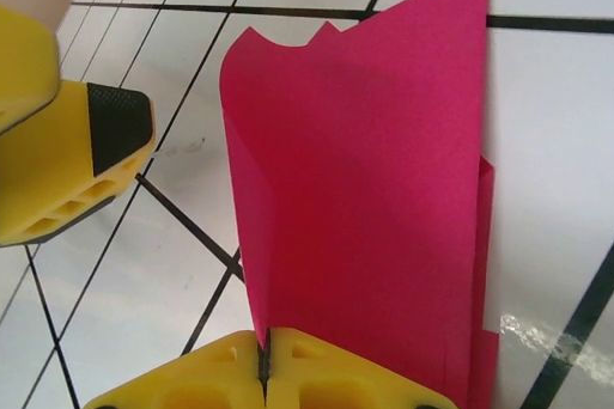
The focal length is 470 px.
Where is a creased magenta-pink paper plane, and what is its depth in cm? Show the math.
Position in the image: (364, 188)
Opposite edges: (235, 209), (488, 203)
Span in pixels = sqrt((488 - 235)**2 + (209 - 203)**2) = 253 px
Real span ~ 7.2 cm
Distance from the camera = focal length * real span / span in pixels = 470 * 7.2 / 253 = 13.4 cm
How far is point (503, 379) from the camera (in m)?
0.095
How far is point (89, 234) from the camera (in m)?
0.273
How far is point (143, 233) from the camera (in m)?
0.227
